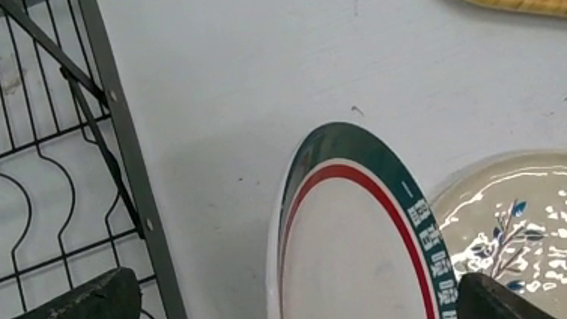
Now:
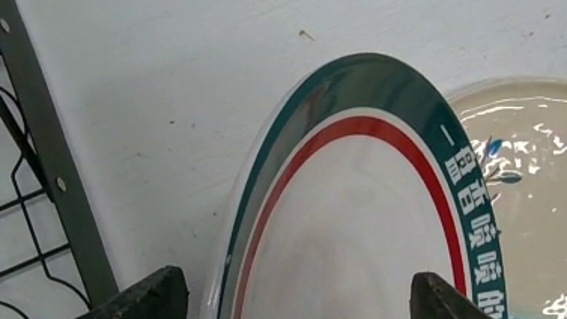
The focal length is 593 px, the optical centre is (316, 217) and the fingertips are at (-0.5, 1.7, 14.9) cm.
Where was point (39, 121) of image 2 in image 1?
[134, 173]
